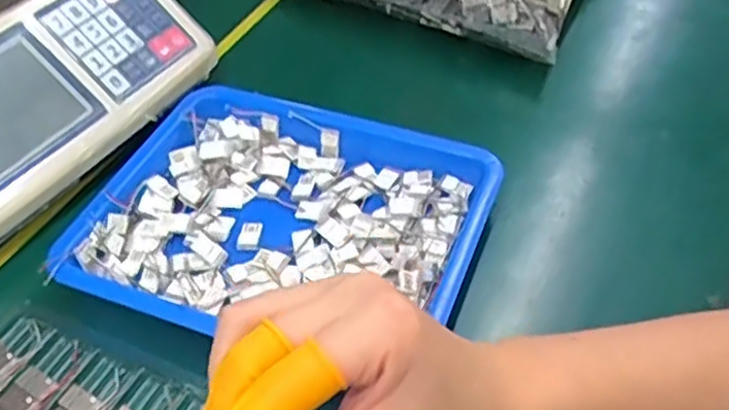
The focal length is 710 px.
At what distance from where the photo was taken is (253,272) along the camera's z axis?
0.391 meters

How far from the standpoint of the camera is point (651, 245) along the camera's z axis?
423 mm

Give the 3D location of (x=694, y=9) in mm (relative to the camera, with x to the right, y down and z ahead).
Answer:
(263, -155, 566)

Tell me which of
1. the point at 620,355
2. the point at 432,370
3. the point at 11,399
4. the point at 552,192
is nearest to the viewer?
the point at 432,370

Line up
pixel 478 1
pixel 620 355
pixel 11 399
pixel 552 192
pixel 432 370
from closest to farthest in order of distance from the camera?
1. pixel 432 370
2. pixel 620 355
3. pixel 11 399
4. pixel 552 192
5. pixel 478 1

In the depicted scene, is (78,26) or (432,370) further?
(78,26)

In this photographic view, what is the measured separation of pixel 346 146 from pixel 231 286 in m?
0.123

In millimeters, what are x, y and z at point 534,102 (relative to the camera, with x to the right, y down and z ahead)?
(126, -76, 525)

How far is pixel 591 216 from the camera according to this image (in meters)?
0.438

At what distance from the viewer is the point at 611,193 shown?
0.452m

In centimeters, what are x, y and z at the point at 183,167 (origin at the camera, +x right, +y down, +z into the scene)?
(-11.4, -2.4, 44.7)

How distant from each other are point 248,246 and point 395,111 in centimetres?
22.8

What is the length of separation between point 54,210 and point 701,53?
18.25 inches

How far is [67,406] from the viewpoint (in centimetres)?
34.3

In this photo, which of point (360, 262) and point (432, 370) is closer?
point (432, 370)

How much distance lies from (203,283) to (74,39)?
0.612 feet

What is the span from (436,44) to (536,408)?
352mm

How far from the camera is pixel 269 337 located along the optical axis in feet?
0.753

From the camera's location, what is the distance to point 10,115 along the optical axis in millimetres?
421

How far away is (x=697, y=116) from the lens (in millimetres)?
485

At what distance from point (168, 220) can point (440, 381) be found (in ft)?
0.770

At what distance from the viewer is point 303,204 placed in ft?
1.401
